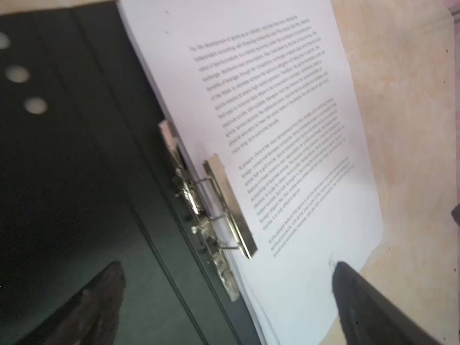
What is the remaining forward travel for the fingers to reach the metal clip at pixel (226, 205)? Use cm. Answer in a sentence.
Measured along the approach axis, the fingertips are short of the metal clip at pixel (226, 205) by 4.9 cm.
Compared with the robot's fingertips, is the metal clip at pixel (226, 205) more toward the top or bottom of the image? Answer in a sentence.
The metal clip at pixel (226, 205) is closer to the top edge than the robot's fingertips.
